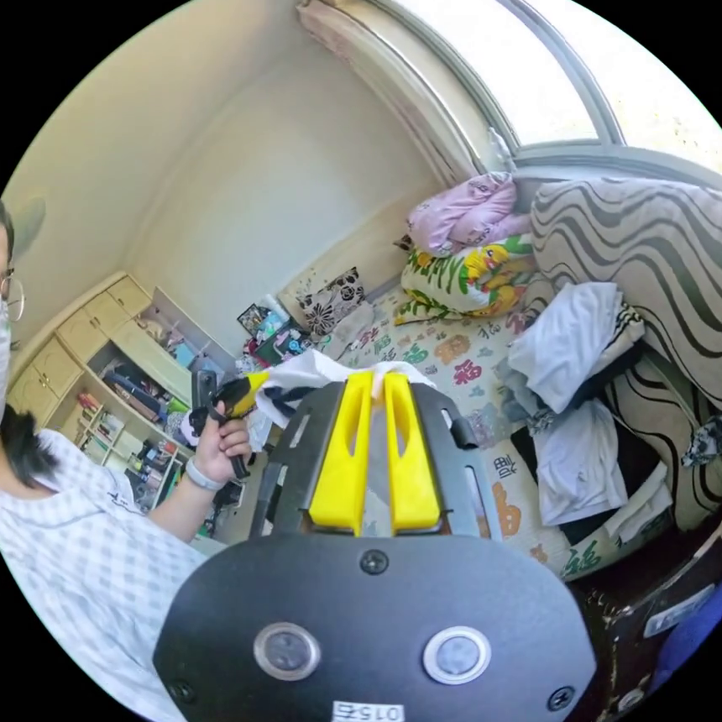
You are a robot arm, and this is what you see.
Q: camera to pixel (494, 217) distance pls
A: 0.68 m
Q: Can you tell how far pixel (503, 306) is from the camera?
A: 0.82 m
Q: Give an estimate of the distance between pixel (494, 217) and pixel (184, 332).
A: 2.96 m
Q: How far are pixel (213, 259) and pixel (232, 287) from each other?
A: 0.32 m
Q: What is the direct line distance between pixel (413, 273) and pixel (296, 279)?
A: 1.13 m
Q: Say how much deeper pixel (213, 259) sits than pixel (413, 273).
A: 0.64 m
